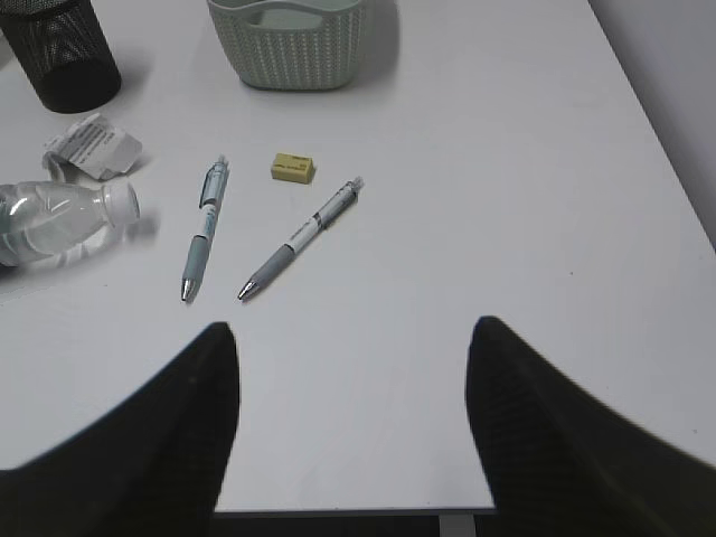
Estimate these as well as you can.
Prompt: If you number the objects in this photo along a horizontal line so that the bottle at column 48, row 217 gets a smaller number than the eraser, do you start counting from the right or left?
Response: left

Prompt: From the camera's view, to catch the bottle at column 48, row 217 before it topples sideways into the eraser, put the support on its left or right side?
Response: right

